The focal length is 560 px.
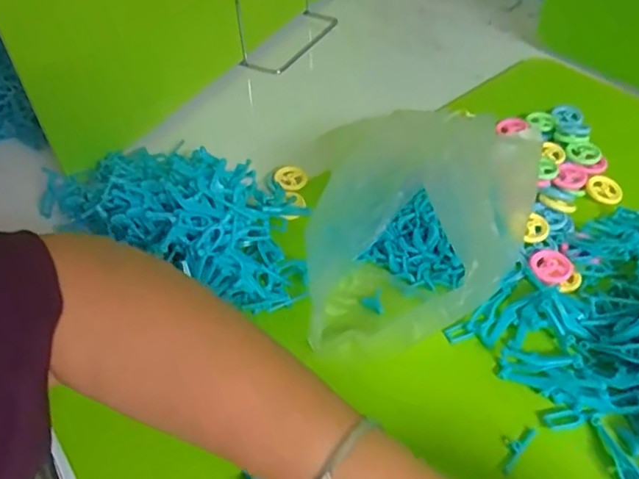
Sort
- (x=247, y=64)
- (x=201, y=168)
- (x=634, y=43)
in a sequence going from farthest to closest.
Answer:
(x=247, y=64) > (x=634, y=43) > (x=201, y=168)

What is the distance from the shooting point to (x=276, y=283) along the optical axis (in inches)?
16.61

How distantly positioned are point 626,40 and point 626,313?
309mm

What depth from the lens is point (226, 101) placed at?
0.593 metres

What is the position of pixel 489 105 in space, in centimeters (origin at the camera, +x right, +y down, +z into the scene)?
(17.0, -13.4, 56.8)

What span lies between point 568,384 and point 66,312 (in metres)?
0.295

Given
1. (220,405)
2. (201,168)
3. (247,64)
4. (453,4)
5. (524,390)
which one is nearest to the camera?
(220,405)

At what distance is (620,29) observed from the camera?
1.801 ft

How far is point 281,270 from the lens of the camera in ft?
1.396

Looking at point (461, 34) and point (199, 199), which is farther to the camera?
point (461, 34)

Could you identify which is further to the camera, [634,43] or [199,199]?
[634,43]

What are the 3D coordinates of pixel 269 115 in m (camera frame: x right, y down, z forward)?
(-0.054, -0.134, 0.606)

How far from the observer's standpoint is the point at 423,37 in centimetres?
64.7

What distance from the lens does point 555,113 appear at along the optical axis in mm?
527

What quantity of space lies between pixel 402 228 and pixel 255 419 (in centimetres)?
21.5

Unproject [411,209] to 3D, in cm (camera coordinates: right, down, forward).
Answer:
(7.0, -2.3, 43.3)

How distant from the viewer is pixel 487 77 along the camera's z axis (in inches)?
23.70

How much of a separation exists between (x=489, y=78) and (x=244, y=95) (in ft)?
0.851

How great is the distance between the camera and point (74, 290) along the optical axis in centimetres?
26.1

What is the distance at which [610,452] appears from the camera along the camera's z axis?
0.331m

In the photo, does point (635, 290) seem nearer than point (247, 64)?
Yes

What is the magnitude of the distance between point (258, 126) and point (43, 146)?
0.223 metres

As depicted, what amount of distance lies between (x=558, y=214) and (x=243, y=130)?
32.6 cm
